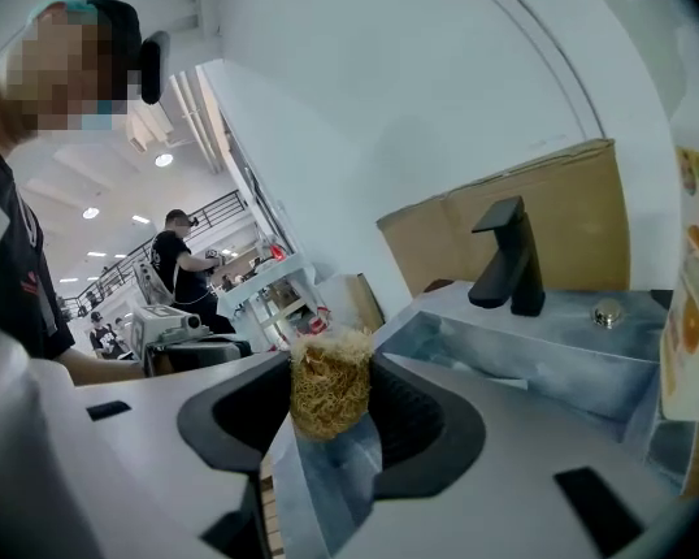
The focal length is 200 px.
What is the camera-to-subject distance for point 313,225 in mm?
1311

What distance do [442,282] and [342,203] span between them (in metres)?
0.549

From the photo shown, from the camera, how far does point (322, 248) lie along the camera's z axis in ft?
4.716

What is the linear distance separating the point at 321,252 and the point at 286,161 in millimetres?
713

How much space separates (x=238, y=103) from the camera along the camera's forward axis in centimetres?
123.0

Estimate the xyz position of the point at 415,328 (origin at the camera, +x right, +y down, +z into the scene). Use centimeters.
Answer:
(14.6, 10.9, 42.5)

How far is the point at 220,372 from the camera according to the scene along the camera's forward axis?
0.070 m

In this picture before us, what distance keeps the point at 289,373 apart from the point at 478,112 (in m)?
0.444

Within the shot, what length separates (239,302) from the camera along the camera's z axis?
1131 millimetres

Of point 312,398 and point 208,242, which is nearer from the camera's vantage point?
point 312,398

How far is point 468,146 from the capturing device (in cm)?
29.0

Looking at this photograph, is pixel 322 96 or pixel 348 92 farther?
pixel 322 96

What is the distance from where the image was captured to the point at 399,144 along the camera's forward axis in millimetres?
411

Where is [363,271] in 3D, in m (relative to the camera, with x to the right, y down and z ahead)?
(0.073, -0.044, 1.035)

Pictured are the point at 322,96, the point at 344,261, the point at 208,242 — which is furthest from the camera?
the point at 208,242

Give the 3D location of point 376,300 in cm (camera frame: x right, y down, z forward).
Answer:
(15.2, 12.3, 111.3)

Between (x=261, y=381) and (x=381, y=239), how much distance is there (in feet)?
2.255

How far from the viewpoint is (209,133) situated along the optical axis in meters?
3.634

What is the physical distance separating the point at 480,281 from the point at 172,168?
7.247 metres

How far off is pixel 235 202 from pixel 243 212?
0.487 meters

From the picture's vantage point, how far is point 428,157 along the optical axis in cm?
37.4

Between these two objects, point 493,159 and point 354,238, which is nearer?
point 493,159

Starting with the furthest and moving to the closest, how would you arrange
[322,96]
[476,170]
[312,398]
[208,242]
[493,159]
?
1. [208,242]
2. [322,96]
3. [476,170]
4. [493,159]
5. [312,398]
